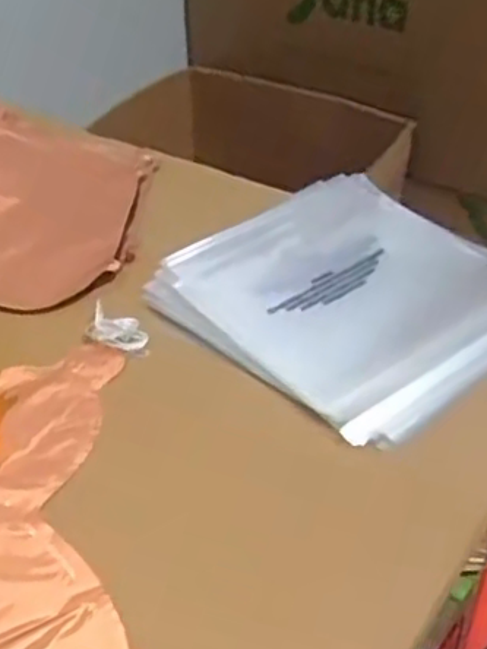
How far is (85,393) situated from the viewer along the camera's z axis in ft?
1.843

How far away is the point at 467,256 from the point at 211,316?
204mm

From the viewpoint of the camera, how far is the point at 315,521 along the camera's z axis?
0.543m

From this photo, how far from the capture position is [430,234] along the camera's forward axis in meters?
0.670

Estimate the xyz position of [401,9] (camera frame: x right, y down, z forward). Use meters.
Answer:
(0.245, -0.478, 1.371)

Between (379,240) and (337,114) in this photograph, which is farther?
(337,114)

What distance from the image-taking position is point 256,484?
21.34 inches

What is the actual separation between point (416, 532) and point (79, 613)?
0.234 meters

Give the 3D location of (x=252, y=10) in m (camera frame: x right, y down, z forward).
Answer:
(0.015, -0.510, 1.469)

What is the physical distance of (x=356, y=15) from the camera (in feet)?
4.480

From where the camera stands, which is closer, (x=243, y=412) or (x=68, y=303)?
(x=243, y=412)

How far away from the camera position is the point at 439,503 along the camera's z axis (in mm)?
532

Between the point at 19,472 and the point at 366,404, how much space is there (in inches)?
8.91

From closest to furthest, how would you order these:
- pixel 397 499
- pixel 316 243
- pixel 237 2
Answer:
pixel 397 499, pixel 316 243, pixel 237 2

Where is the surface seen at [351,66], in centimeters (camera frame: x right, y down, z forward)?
(18.5, -43.0, 149.1)

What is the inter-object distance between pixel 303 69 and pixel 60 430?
3.582ft

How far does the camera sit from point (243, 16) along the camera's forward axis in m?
1.460

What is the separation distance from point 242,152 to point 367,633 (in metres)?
1.207

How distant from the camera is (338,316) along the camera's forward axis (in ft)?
1.999

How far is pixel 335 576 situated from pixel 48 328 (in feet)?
0.934

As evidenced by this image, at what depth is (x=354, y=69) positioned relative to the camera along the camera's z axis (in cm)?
149.9

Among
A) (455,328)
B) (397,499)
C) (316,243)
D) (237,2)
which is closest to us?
(397,499)

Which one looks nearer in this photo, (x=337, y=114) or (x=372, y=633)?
(x=372, y=633)
